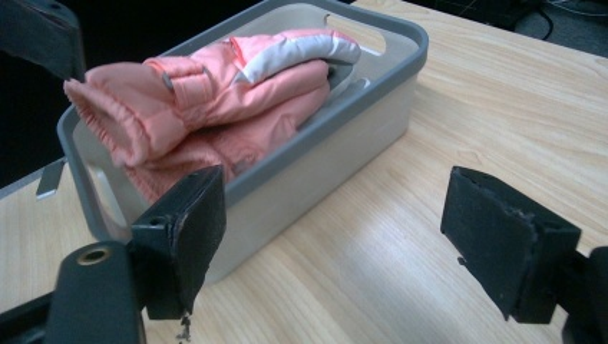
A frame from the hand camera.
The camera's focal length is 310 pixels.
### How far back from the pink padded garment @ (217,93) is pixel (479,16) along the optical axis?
113.3 centimeters

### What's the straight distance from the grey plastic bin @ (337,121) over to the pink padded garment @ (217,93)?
7.6 centimeters

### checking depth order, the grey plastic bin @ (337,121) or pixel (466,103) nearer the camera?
the grey plastic bin @ (337,121)

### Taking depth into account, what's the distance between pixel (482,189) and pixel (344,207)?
17.8 centimeters

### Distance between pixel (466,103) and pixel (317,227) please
19.3 centimeters

